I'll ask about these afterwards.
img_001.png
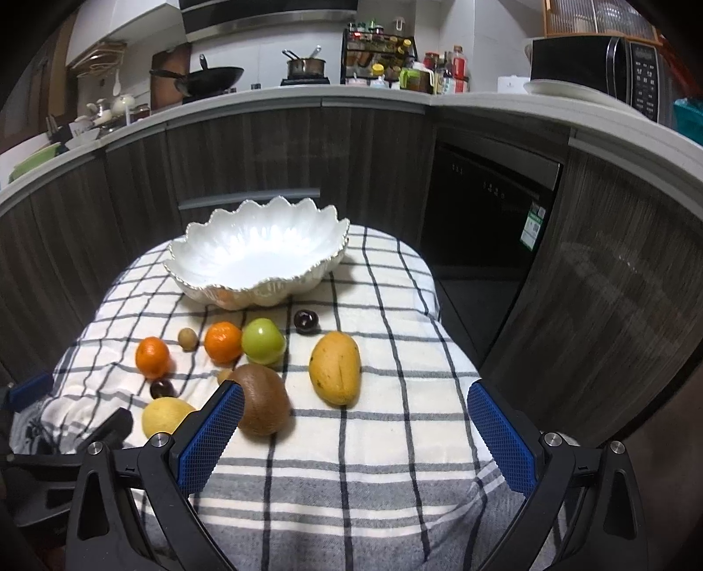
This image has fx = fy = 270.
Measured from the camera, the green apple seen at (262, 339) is 257 mm away.
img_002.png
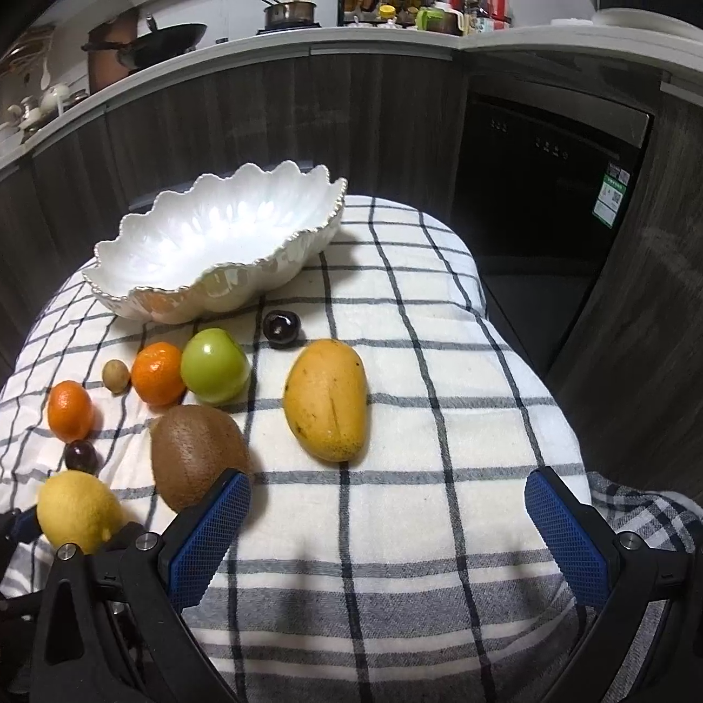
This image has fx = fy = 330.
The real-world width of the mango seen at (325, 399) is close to 49 mm.
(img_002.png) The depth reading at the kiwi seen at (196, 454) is 136 mm.
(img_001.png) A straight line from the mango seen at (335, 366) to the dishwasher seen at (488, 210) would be 541 mm long.
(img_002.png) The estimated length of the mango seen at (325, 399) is 75 mm.
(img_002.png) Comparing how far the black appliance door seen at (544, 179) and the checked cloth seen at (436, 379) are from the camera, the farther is the black appliance door.
